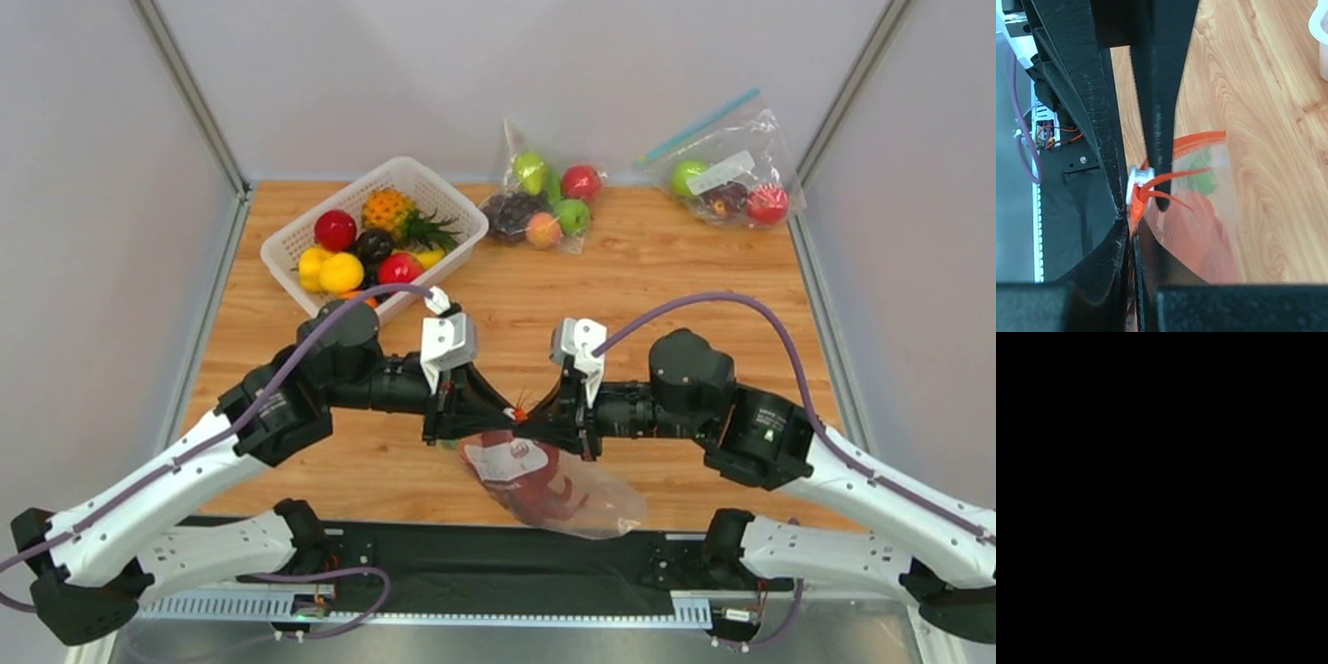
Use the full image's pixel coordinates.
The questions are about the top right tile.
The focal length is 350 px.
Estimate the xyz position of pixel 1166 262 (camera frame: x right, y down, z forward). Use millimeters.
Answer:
(1, 25, 90)

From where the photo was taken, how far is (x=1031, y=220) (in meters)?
0.474

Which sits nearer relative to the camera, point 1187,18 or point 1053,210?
point 1187,18

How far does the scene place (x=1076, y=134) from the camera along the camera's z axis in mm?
528

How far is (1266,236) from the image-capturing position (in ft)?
1.440

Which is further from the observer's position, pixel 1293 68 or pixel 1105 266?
pixel 1293 68

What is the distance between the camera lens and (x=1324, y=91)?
53.1cm

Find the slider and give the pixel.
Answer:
(1140, 178)

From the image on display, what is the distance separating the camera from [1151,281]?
0.076m

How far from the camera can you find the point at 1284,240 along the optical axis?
1.425 ft

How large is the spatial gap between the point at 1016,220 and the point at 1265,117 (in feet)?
1.290

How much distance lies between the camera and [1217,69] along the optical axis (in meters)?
0.572

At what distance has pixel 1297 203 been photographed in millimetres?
455

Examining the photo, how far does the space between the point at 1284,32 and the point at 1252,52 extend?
67mm

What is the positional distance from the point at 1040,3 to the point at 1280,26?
0.591 m

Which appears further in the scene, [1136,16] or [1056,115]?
[1056,115]

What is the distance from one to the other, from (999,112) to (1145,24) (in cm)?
53.9

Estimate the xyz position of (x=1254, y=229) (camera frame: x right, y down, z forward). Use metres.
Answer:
(0.117, 0.081, 0.444)
